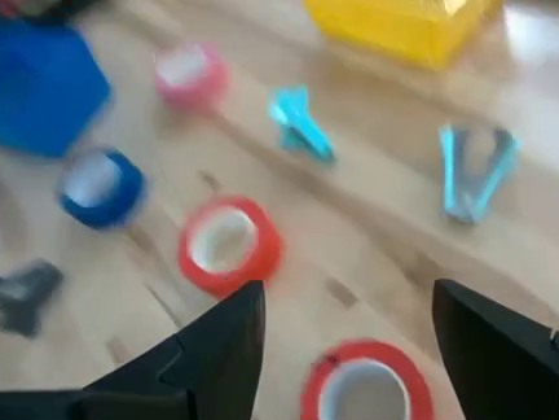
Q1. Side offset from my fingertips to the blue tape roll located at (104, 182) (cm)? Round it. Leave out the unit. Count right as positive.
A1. -18

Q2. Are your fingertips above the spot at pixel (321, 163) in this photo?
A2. No.

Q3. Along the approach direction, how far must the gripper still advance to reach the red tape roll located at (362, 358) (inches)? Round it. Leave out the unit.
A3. 3

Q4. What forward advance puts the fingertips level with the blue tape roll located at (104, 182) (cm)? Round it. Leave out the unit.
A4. 22

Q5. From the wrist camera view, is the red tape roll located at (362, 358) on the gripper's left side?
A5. No.

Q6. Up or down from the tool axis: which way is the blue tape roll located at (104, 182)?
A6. down

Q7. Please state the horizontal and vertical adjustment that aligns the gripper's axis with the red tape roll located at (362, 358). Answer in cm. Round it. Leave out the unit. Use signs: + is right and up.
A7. 1, -8

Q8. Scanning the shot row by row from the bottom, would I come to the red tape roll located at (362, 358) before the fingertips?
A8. Yes.

